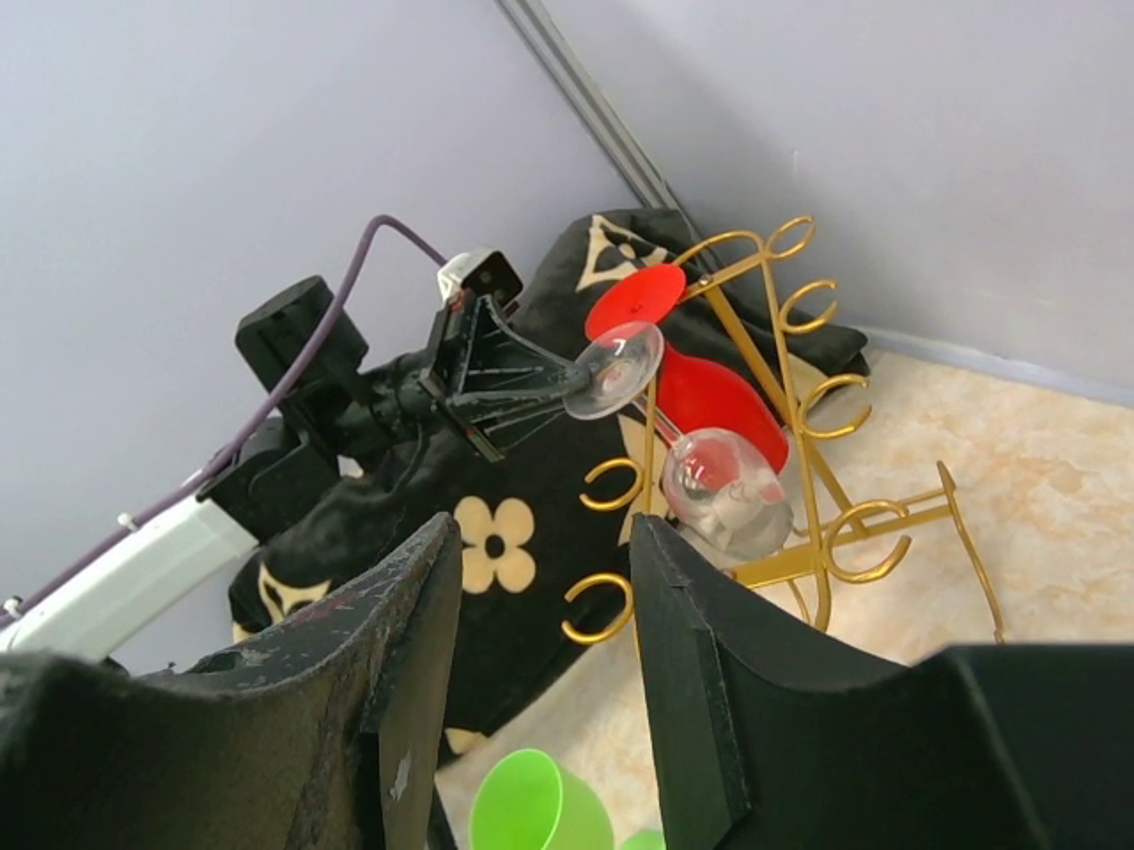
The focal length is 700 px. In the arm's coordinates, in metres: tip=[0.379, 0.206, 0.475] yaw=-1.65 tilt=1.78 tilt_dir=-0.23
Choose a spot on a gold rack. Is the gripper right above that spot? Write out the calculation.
Gold rack: pixel (798, 411)
Where the gripper would land: below the image
Offset right in the image ≈ 0.049 m
Offset up in the image ≈ 0.154 m
Image right, in the arm's axes = (cos(yaw), sin(yaw)) = (cos(-1.65), sin(-1.65)) = (-0.079, -0.997)
Image up, in the arm's axes = (-sin(yaw), cos(yaw)) = (0.997, -0.079)
Move = offset right * image right + offset up * image up = 0.049 * (-0.079, -0.997) + 0.154 * (0.997, -0.079) = (0.150, -0.061) m
New position = tip + move = (0.379, 0.206) + (0.150, -0.061) = (0.529, 0.145) m
Length of the move = sqrt(0.150^2 + (-0.061)^2) = 0.162 m
Lined up (within 0.02 m)? 0.162 >= 0.02, so no
